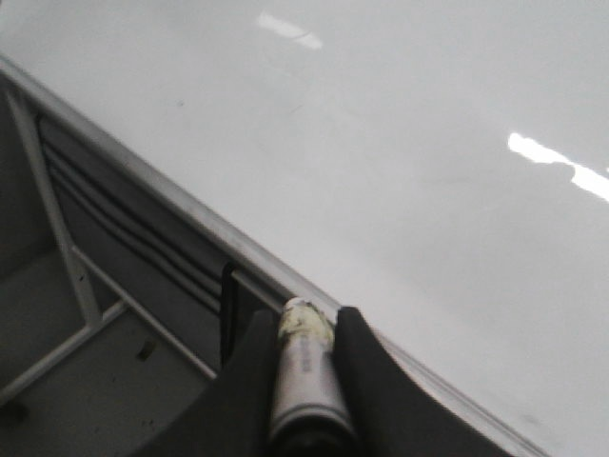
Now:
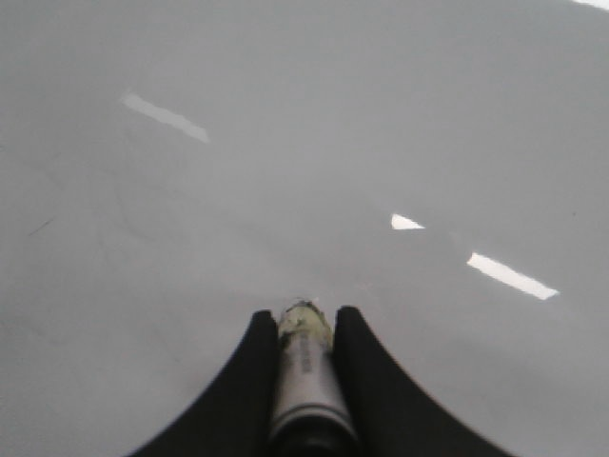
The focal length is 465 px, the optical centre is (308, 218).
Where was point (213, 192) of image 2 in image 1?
[394, 87]
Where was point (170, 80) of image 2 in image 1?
[370, 16]
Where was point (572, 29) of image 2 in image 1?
out of view
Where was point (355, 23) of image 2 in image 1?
out of view
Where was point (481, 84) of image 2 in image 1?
[571, 14]
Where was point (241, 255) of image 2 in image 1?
[409, 124]
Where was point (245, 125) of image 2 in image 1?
[416, 44]
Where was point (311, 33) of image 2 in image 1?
out of view
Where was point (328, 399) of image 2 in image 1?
moved
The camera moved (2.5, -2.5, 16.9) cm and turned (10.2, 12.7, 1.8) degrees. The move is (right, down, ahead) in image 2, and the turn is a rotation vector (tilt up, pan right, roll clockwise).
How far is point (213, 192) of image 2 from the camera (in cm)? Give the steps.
Match in image 1: (394, 87)
Lens distortion: small
With the camera's turn undone = (394, 87) rotated by (-10.2, -12.7, -1.8) degrees = (286, 174)
Shift in x = 286 - 213 = 73 px
Pixels from centre = 286 - 308 = -22 px
Depth = (focal length * move right - pixels from centre * move ahead) / shift = (465 * 2.5 - (-22) * 16.9) / 73 = (1162.5 - (-371.8)) / 73 = 1534.3 / 73 = 21.0 cm
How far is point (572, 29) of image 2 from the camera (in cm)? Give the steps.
Match in image 1: out of view, so can't triangulate
Estimated depth ~ 18.0 cm
